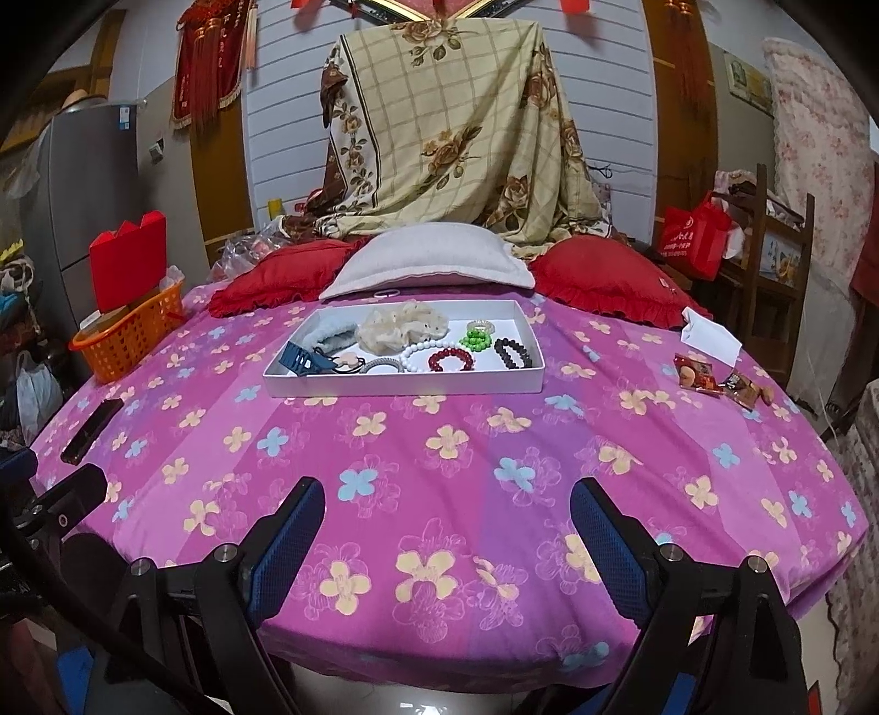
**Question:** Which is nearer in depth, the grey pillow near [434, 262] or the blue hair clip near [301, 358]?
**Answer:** The blue hair clip, by the look of it.

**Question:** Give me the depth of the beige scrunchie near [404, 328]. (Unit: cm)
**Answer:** I'd say 45.4 cm.

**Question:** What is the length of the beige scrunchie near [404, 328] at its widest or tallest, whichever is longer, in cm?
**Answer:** It measures roughly 13.6 cm.

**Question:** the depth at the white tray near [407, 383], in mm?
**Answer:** 367 mm.

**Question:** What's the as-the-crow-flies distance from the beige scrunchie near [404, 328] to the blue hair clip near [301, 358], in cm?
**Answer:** Just about 15.0 cm.

